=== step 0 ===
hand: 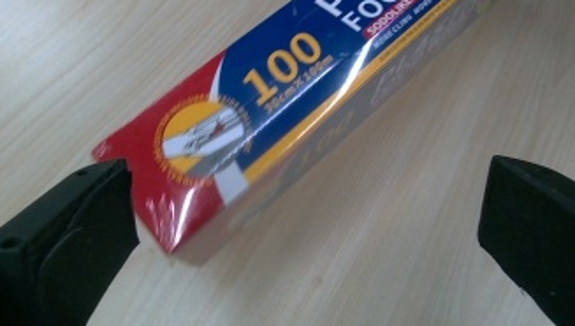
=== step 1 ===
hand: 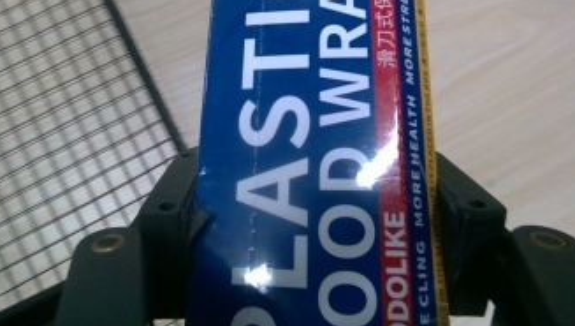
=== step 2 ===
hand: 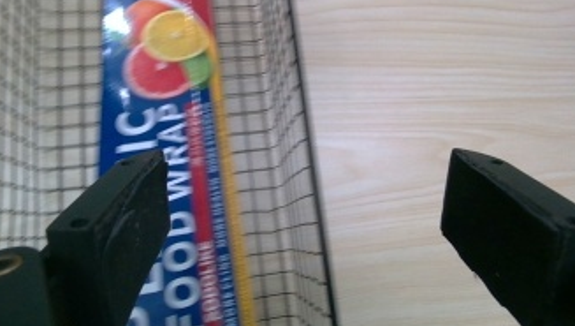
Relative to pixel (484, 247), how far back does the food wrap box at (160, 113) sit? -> ~63 millimetres.
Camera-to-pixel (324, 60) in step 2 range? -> ~274 millimetres.
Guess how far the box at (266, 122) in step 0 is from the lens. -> ~149 millimetres.
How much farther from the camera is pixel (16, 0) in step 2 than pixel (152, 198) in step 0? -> 94 millimetres.
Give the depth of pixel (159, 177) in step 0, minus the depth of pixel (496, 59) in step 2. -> -166 millimetres.
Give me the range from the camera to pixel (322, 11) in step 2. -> ~282 millimetres.
